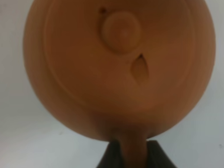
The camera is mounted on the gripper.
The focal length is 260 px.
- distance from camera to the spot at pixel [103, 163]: 9.6 cm
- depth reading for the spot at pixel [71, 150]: 28.1 cm
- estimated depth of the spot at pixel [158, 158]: 9.6 cm
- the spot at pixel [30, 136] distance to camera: 23.4 cm
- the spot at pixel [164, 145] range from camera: 29.7 cm
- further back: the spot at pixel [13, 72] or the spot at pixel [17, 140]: The spot at pixel [17, 140]
